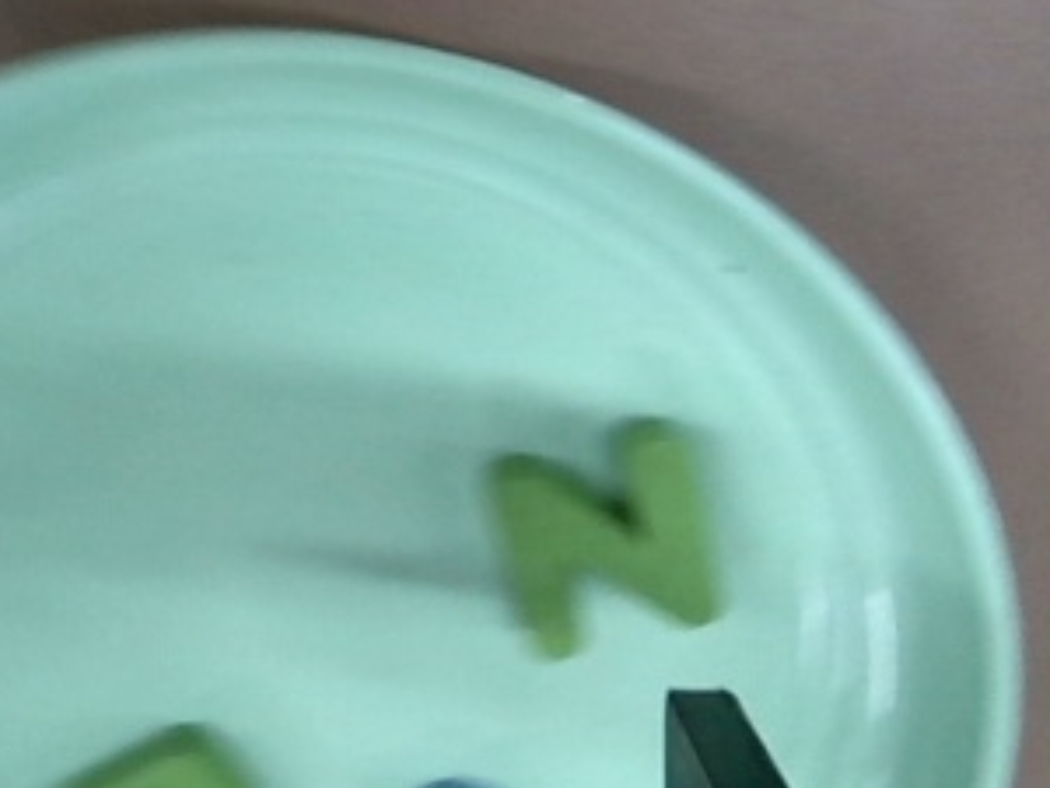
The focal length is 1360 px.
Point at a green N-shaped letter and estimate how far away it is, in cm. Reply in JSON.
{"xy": [568, 534], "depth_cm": 19.4}
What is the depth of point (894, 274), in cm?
18.8
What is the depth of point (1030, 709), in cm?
20.7
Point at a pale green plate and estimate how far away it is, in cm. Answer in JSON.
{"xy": [71, 429], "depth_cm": 20.0}
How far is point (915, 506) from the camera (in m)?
0.178
